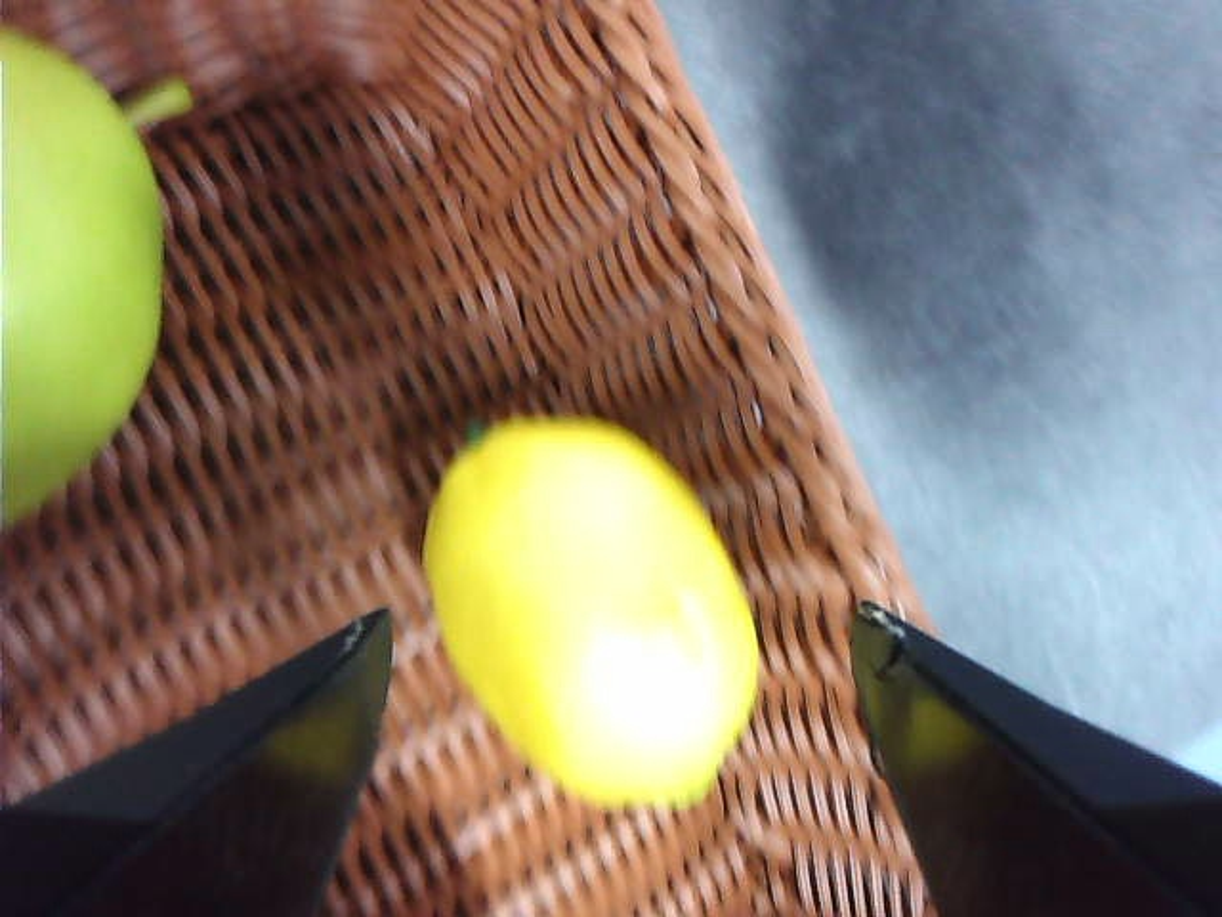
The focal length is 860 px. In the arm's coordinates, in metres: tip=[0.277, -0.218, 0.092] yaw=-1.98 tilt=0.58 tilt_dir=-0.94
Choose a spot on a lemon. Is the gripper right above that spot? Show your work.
Lemon: pixel (594, 608)
Where the gripper would land: (589, 627)
Error right in the picture ~ 0.001 m
Error up in the picture ~ 0.003 m
Picture right, in the arm's axes = (cos(yaw), sin(yaw)) = (cos(-1.98), sin(-1.98)) = (-0.398, -0.917)
Picture up, in the arm's axes = (-sin(yaw), cos(yaw)) = (0.917, -0.398)
Move = error right * picture right + error up * picture up = 0.001 * (-0.398, -0.917) + 0.003 * (0.917, -0.398) = (0.002, -0.002) m
Goal = tip + move = (0.277, -0.218) + (0.002, -0.002) = (0.279, -0.220) m
Length of the move = sqrt(0.002**2 + (-0.002)**2) = 0.003 m
Lined up (within 0.02 m)? 0.003 < 0.02, so yes
